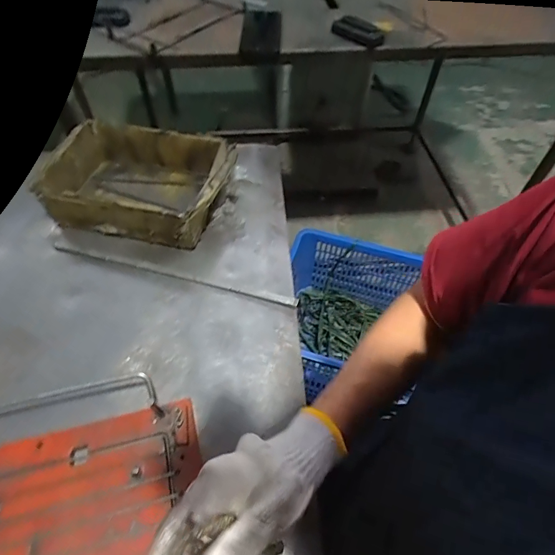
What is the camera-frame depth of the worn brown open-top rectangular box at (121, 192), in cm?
58.8
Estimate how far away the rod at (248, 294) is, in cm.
53.5
